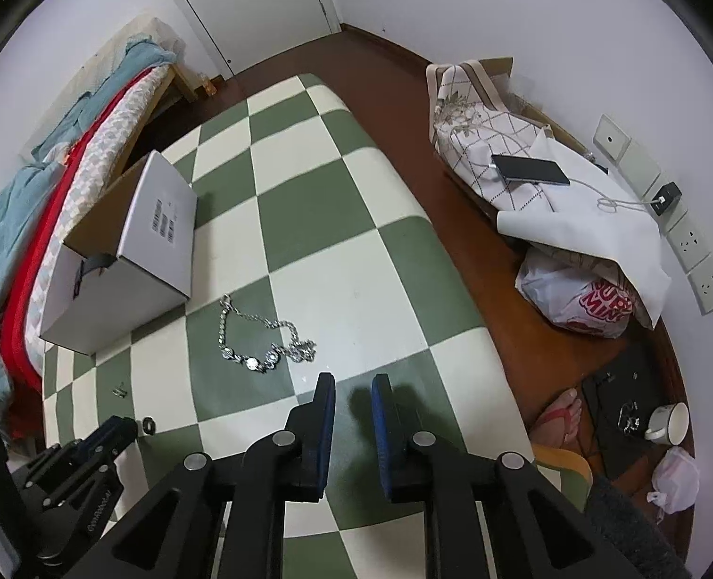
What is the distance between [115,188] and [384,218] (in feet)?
0.811

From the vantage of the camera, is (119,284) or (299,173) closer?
(119,284)

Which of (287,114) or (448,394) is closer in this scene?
(448,394)

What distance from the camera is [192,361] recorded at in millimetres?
170

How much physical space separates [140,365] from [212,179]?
18.4 cm

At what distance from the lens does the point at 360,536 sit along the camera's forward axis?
0.108 metres

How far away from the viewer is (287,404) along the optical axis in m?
0.145

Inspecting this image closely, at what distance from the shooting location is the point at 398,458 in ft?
0.226

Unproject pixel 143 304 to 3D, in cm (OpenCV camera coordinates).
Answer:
(-15.8, 0.9, 17.3)

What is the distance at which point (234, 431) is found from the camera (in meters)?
0.145

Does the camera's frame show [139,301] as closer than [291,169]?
Yes

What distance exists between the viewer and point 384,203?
0.603 feet

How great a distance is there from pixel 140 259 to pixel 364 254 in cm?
14.2

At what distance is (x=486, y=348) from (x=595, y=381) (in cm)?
54.0

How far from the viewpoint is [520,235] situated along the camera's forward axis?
416mm

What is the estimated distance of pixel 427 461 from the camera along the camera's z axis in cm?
6.7

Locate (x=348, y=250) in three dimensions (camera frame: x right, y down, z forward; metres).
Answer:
(-0.005, -0.024, 0.175)
